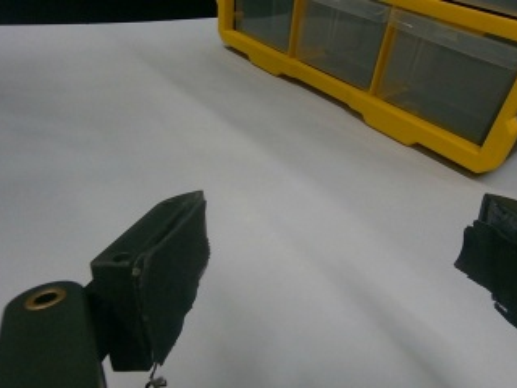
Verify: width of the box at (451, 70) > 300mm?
no
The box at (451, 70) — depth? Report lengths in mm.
288mm
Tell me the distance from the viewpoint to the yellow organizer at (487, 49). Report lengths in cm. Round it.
26cm
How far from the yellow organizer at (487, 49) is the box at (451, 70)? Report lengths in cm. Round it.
3cm
